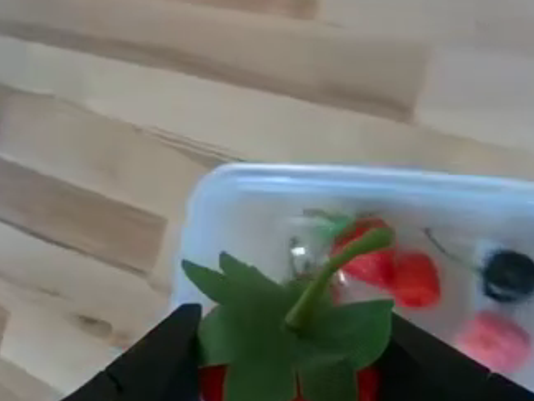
The true width of the red strawberry seen at (414, 284) is 2.2 centimeters.
The distance from the camera to the dark round berry seen at (510, 273) is 23.7 centimeters.
